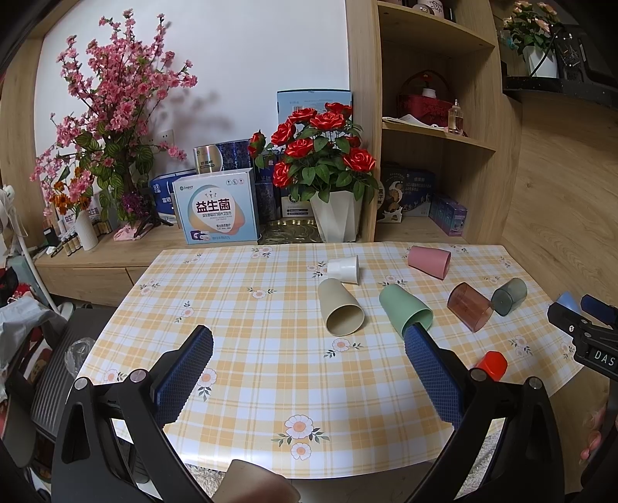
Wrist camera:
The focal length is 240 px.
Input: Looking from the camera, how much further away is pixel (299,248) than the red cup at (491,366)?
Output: About 43.8 cm.
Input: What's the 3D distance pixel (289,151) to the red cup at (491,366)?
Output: Best guess: 57.9 cm.
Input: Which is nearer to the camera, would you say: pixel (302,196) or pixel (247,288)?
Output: Going with pixel (247,288).
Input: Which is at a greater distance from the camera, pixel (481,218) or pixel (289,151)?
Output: It's pixel (481,218).
